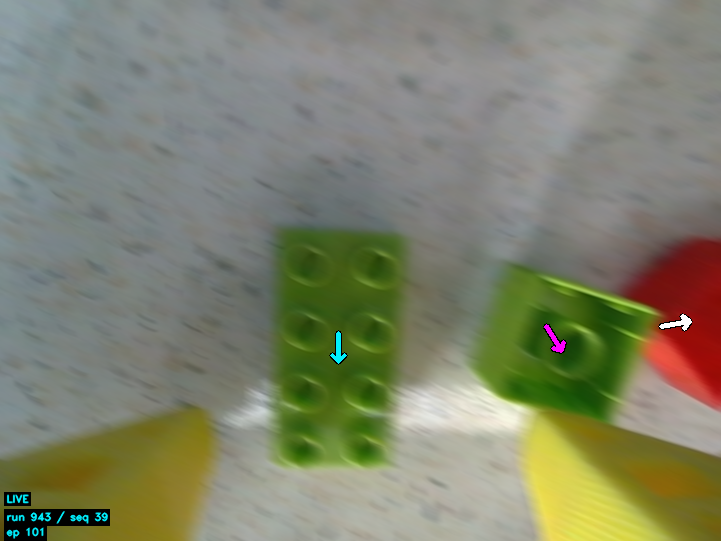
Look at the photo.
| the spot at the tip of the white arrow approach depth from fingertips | 0.022m |
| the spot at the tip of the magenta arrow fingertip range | 0.053m |
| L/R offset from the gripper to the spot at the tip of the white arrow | Right by 0.078m |
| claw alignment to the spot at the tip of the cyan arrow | Left by 0.007m / up by 0.002m |
